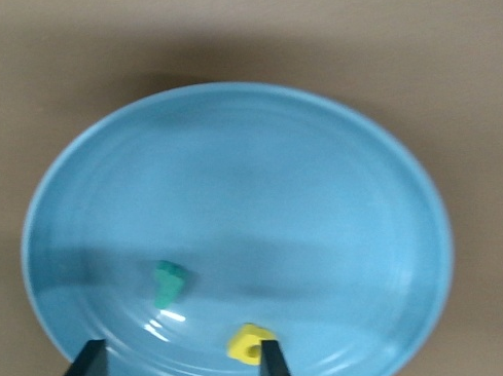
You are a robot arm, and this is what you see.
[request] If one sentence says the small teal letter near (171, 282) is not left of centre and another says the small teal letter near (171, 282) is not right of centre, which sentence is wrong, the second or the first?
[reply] the first
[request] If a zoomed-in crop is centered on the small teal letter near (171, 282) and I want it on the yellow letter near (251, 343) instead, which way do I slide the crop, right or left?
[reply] right
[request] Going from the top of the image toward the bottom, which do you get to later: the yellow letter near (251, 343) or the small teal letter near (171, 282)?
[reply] the yellow letter
